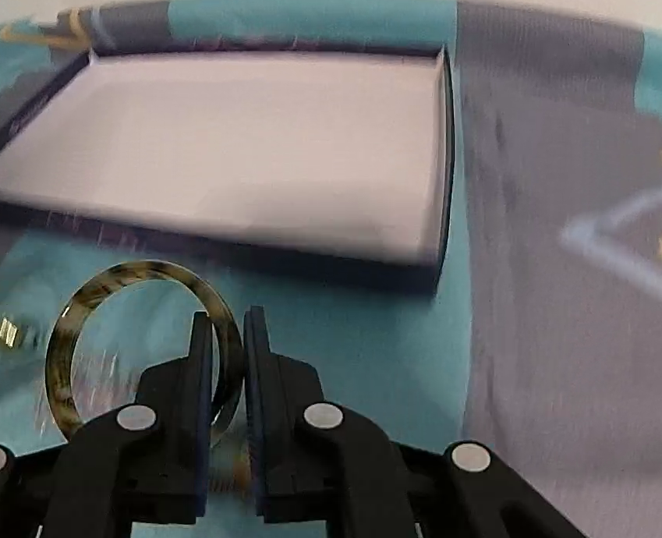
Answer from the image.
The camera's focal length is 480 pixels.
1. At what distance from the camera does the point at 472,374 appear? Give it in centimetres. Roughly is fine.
Approximately 18 centimetres.
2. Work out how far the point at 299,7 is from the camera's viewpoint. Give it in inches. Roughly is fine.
Around 14 inches.
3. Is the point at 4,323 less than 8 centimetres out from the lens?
no
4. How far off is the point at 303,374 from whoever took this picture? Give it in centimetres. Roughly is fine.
Estimated at 10 centimetres.
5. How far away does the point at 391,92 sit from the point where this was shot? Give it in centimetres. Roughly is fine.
Roughly 31 centimetres.
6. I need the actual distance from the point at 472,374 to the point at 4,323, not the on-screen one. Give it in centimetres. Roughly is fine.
Estimated: 21 centimetres.
